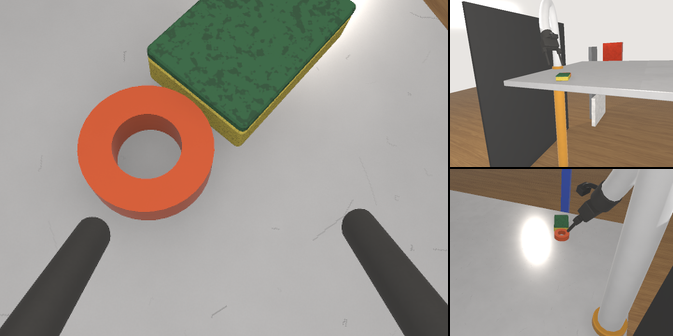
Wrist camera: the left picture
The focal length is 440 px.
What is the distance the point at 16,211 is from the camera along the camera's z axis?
0.678ft

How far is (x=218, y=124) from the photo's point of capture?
0.22 m

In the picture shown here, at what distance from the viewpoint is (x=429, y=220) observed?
222 millimetres

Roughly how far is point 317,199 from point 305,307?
53mm

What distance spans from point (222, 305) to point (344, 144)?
0.342 feet

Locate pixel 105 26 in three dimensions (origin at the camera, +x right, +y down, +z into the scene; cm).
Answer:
(-6.5, -7.8, 24.2)

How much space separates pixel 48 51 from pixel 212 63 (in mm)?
91

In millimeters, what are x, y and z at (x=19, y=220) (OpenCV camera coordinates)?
(-95, 25, 205)

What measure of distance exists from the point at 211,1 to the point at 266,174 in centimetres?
9.1

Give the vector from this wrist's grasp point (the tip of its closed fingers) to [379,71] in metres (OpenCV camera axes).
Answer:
(0.088, -0.076, 0.101)

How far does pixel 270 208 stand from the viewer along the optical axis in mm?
217

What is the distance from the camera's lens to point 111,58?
9.29 inches

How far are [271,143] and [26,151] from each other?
122mm

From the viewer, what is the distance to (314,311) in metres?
0.20

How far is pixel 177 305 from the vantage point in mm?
200

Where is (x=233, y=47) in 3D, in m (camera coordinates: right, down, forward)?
(0.004, -0.059, 0.214)

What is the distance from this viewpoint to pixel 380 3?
263 mm

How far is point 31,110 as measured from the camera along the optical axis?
0.731 feet

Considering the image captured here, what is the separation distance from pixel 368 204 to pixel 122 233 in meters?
0.12
